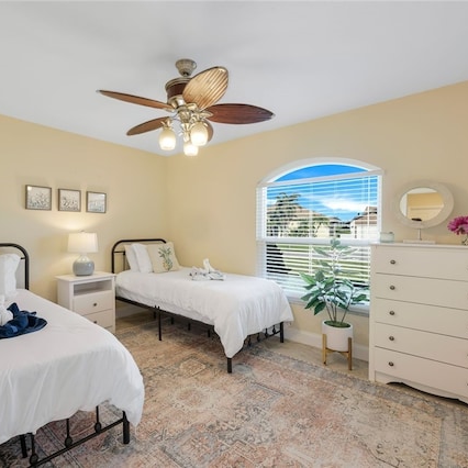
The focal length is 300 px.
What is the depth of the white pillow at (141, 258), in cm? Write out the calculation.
Endpoints: (137, 243), (147, 272)
Physical span ~ 41.7 cm
Span in the image = sqrt((147 - 137)**2 + (272 - 243)**2) = 31 px
Distance = focal length * physical span / span in the image = 300 * 41.7 / 31 = 403.5 cm
